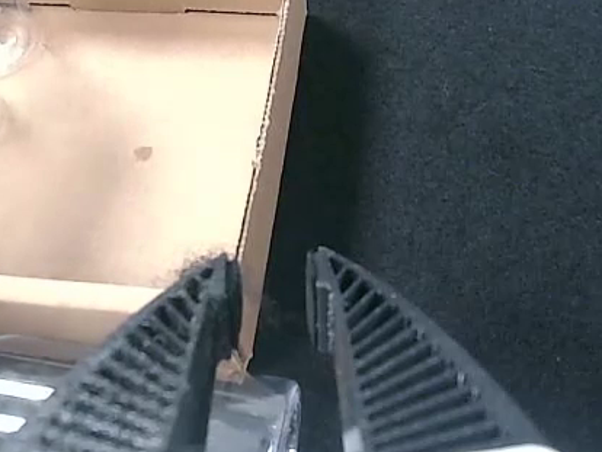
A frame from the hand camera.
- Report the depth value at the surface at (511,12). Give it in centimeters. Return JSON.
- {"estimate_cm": 25.6}
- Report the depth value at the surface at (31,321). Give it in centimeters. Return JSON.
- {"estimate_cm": 18.2}
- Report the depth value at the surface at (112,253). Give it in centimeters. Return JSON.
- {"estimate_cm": 22.2}
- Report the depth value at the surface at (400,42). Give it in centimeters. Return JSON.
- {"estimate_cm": 25.4}
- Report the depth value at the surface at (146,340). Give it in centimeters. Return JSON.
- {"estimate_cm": 10.7}
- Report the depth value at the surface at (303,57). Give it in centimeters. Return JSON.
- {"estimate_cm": 25.6}
